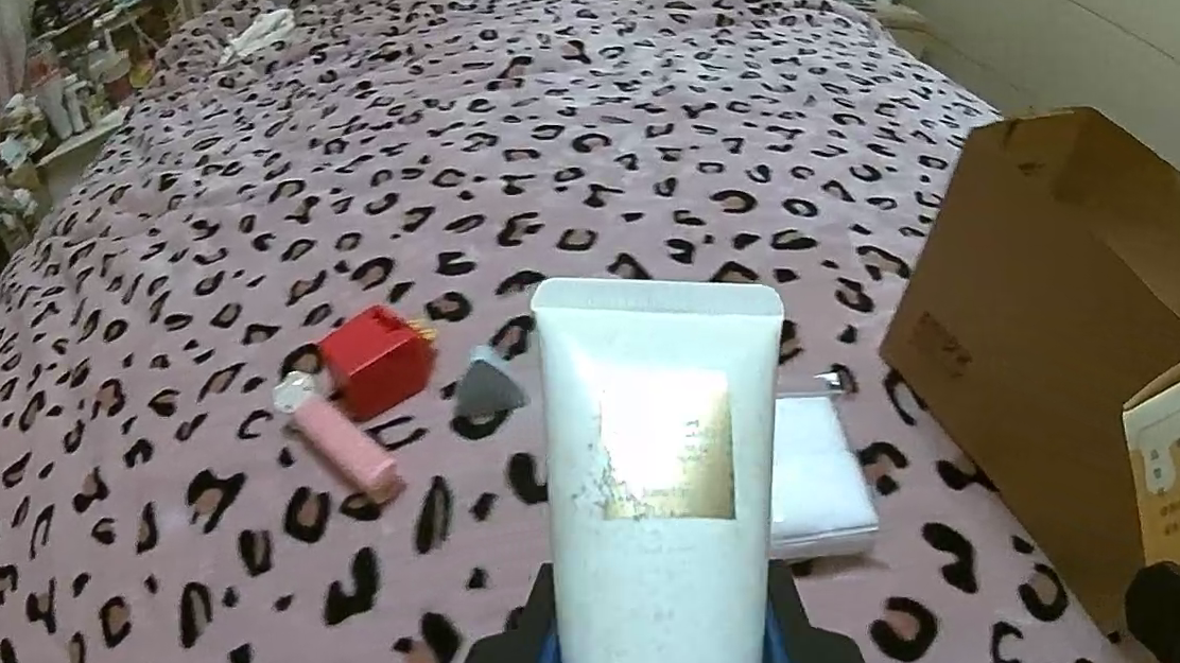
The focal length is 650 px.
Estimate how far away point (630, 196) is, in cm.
51.4
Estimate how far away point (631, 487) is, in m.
0.096
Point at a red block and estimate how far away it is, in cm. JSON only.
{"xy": [377, 355], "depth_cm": 35.0}
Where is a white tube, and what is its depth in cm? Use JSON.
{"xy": [660, 374], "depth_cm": 10.1}
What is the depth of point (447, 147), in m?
0.578
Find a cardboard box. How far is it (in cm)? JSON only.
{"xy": [1073, 268], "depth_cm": 23.8}
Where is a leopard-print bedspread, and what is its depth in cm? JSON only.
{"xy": [118, 575], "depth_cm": 28.5}
